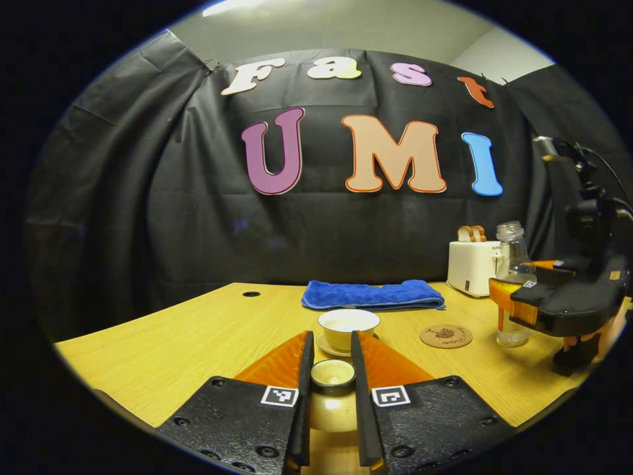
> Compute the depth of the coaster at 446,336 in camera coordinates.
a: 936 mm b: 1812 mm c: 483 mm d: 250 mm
d
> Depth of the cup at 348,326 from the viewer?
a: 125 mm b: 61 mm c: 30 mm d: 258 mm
d
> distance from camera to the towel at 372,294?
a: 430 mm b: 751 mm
a
